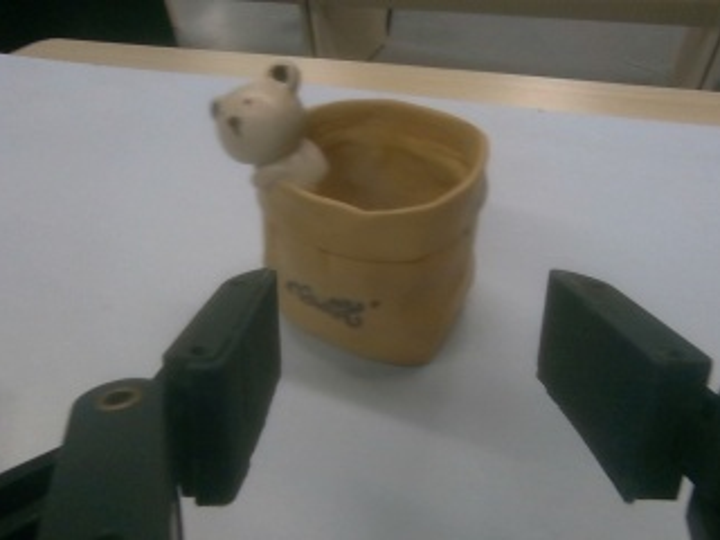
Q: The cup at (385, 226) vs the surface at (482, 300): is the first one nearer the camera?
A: yep
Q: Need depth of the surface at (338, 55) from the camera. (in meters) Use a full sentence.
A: In this image, the depth of the surface at (338, 55) is roughly 1.847 m.
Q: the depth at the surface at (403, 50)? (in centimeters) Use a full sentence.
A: The surface at (403, 50) has a depth from the camera of 216.3 cm.
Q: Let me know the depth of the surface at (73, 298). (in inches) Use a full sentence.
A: The distance from the camera to the surface at (73, 298) is 9.3 in.
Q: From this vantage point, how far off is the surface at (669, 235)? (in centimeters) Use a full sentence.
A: The estimated depth of the surface at (669, 235) from the camera is 22.8 cm.
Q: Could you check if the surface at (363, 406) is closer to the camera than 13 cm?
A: nope
